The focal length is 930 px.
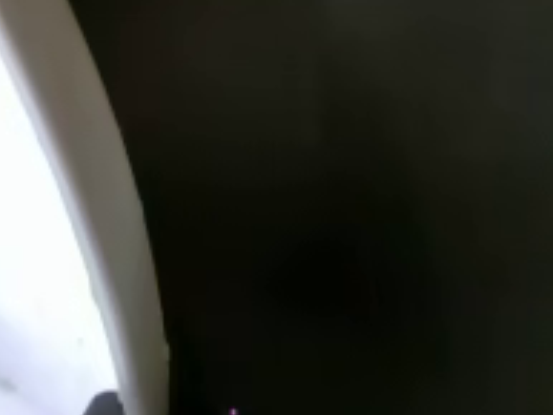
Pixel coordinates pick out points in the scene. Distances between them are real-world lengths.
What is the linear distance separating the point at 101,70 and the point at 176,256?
2.0 centimetres

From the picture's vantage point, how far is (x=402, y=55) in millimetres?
77

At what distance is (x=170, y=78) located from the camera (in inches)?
3.32

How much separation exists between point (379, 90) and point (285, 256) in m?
0.019

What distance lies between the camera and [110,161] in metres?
0.084

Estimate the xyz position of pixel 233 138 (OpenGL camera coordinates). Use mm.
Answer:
(-4, 6, -85)

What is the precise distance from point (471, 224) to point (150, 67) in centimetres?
3.1

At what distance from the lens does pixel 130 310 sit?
8.3 cm

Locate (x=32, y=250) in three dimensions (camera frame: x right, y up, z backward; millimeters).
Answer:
(-26, -5, -97)

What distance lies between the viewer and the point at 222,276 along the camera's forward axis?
0.301 feet

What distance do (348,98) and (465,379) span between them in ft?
0.092

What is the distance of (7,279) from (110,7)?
0.034 meters

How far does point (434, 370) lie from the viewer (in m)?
0.089

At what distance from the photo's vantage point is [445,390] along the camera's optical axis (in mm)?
90

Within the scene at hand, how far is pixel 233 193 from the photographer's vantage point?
0.286 feet

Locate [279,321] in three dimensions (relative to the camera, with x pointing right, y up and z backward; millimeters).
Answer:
(0, -11, -92)

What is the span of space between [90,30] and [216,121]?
1.5cm

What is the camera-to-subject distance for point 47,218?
0.094 m
